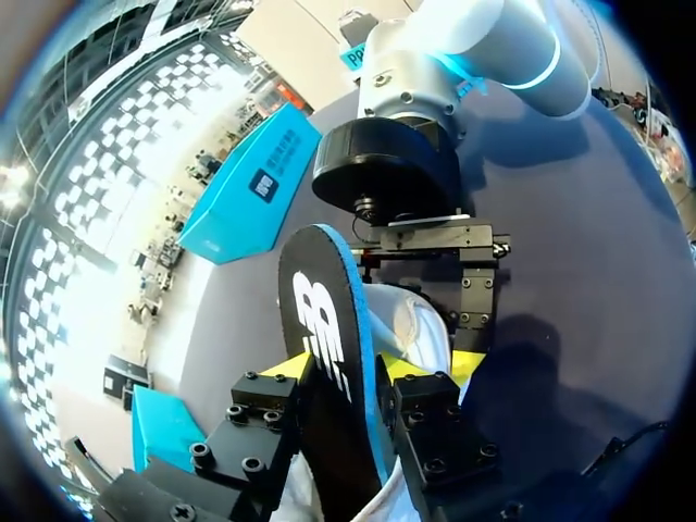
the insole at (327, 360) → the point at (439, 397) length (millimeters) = 51
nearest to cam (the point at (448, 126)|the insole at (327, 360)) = insole at (327, 360)
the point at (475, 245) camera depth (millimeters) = 112
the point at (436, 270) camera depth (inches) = 8
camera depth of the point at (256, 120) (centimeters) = 592
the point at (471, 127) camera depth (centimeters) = 25
